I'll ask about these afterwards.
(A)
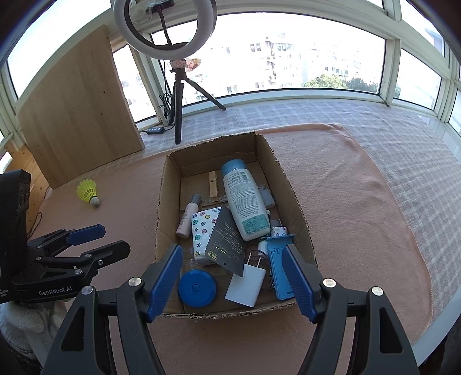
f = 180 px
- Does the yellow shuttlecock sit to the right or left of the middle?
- left
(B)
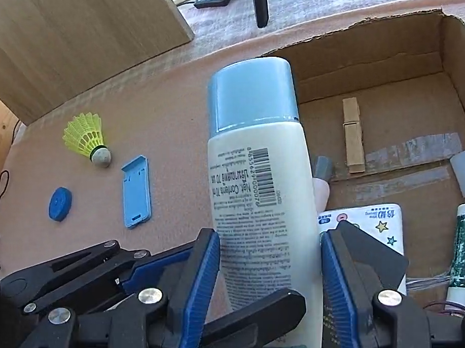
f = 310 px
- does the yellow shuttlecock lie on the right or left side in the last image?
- left
